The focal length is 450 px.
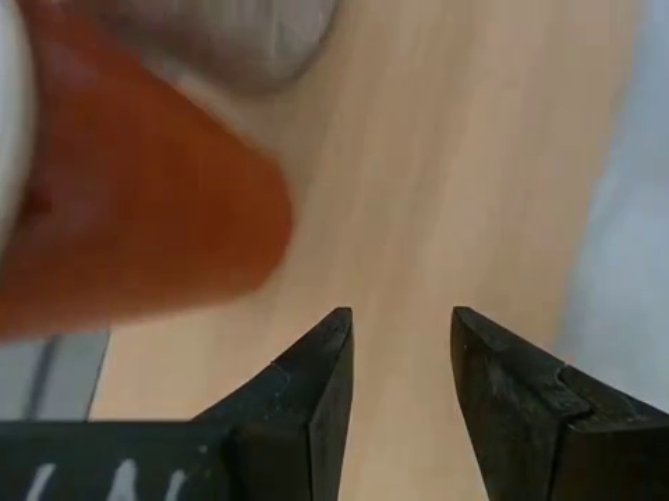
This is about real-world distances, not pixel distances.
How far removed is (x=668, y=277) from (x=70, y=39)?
0.707ft

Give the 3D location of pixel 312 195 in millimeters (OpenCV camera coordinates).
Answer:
(-9, -23, 191)

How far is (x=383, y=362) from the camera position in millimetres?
172

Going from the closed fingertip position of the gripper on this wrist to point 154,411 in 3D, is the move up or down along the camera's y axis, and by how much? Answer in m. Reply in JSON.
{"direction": "down", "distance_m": 0.054}

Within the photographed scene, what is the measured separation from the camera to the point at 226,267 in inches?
6.37

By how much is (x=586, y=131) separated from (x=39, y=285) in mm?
167

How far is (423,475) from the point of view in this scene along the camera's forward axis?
162mm

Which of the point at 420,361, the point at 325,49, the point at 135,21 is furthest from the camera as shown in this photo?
the point at 325,49

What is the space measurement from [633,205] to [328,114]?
135mm

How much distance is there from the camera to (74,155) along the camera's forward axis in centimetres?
9.7

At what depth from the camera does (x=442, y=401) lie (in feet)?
0.531

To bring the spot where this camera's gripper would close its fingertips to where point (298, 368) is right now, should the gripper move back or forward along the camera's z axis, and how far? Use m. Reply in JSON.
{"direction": "back", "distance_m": 0.035}

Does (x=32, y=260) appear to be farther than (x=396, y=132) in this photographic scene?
No

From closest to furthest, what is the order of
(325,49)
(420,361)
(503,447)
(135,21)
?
(503,447) → (135,21) → (420,361) → (325,49)

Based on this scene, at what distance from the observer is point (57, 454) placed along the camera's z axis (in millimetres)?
37

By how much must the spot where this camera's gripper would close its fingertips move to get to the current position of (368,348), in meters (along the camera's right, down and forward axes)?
(-0.005, 0.018, 0.067)

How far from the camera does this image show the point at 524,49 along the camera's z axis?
0.162 meters

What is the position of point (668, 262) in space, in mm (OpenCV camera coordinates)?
(138, 5, 175)

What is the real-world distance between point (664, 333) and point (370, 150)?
14.1 centimetres

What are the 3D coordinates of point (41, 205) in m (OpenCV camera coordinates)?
(-0.057, -0.009, 0.092)

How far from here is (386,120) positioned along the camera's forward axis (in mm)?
181

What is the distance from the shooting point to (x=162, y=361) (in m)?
0.213

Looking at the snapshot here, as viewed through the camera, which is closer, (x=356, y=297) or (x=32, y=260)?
(x=32, y=260)

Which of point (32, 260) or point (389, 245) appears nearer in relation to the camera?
point (32, 260)

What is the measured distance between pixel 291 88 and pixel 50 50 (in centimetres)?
11.5

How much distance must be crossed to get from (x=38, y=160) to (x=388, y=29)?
143mm

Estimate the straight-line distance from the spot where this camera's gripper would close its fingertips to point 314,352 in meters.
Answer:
0.036
